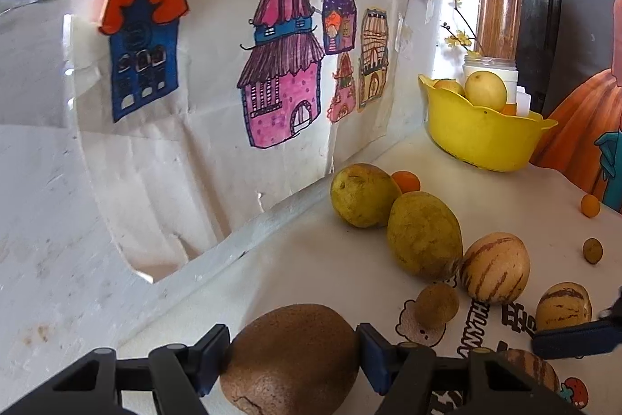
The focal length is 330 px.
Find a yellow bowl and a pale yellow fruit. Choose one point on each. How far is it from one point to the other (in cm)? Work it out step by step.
Yellow bowl: at (486, 138), depth ≈ 35.3 cm
Pale yellow fruit: at (364, 193), depth ≈ 24.2 cm
Difference across the image ≈ 21.7 cm
Depth difference = 35.3 - 24.2 = 11.1 cm
Total distance = √(difference across the image² + depth difference²) = √(21.7² + 11.1²) = 24.4 cm
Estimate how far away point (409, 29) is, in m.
0.339
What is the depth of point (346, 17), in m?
0.206
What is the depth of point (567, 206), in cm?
35.3
